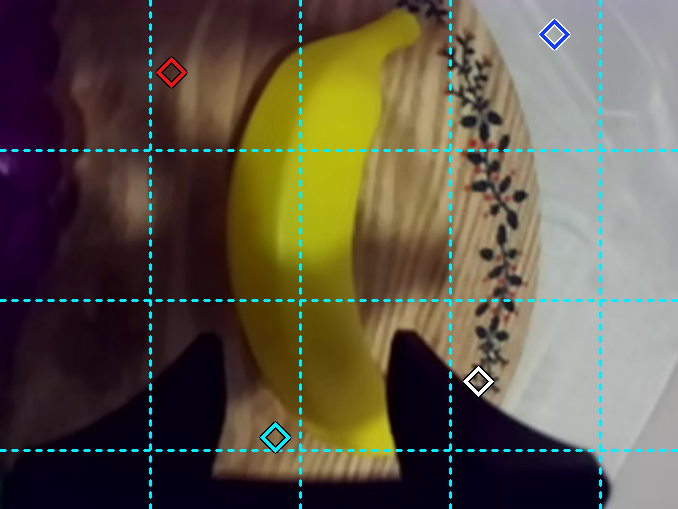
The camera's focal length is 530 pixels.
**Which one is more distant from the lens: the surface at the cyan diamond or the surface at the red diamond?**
the surface at the cyan diamond

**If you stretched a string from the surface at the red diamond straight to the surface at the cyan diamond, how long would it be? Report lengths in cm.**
12.6 centimeters

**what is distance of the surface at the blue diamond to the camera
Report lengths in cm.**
19.9 centimeters

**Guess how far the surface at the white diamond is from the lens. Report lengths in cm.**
21.1 centimeters

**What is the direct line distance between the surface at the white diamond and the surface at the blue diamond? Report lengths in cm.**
15.2 centimeters

